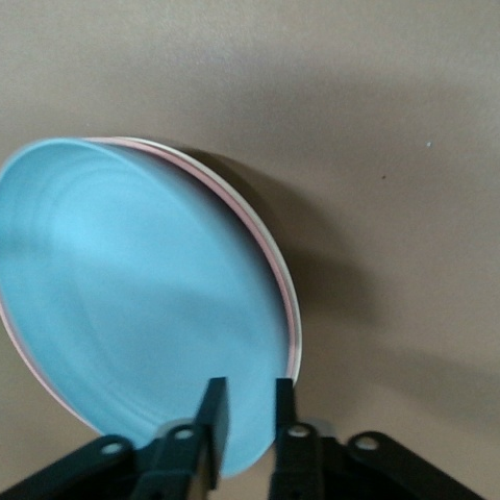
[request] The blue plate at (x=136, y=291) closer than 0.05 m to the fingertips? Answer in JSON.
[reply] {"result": false}
